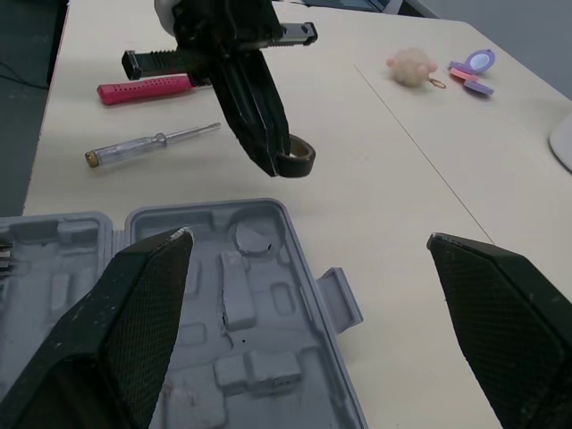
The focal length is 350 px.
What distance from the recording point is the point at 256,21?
0.18m

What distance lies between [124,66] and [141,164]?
0.446 ft

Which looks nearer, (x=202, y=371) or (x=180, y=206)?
(x=202, y=371)

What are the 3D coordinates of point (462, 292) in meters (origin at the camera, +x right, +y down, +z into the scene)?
(0.044, 0.019, 0.086)

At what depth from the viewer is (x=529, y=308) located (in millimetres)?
63

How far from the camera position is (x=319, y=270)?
10.60 inches

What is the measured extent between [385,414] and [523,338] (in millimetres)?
172

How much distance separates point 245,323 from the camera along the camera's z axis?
0.22m

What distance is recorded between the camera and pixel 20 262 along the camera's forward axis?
0.718 feet

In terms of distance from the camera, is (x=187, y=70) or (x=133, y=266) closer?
(x=133, y=266)

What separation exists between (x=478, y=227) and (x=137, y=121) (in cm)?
35.9

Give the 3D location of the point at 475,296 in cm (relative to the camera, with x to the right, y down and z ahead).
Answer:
(4.4, 1.9, 7.9)

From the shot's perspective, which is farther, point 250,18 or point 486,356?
point 250,18

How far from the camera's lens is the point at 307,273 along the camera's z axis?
24.6cm

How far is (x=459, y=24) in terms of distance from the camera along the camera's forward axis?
78.1 centimetres

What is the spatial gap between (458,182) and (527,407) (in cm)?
36.7

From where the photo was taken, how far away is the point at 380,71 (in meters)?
0.54

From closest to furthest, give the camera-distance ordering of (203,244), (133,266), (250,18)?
(133,266) → (250,18) → (203,244)

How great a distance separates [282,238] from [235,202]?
0.05 metres

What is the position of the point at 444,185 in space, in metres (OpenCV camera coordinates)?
(0.174, -0.032, 0.381)

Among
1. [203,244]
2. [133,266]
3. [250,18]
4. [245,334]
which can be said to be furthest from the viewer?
[203,244]

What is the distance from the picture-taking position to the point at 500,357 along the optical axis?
70mm
